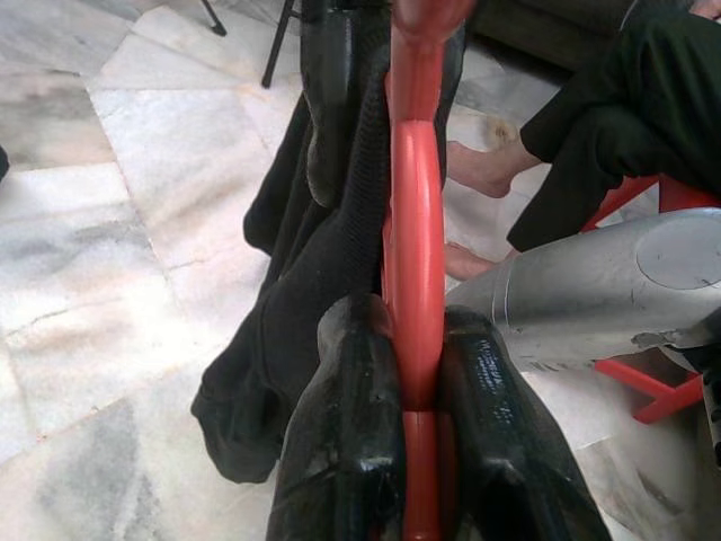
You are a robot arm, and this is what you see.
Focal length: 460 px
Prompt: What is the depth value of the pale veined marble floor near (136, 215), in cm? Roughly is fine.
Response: 93 cm

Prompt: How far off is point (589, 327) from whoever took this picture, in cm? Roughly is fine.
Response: 30 cm

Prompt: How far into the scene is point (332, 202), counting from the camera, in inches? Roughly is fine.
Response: 6 in

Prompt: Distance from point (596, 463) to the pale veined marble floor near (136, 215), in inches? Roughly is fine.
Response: 42 in

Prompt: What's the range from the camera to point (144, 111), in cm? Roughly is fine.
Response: 106 cm

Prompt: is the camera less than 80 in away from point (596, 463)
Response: yes

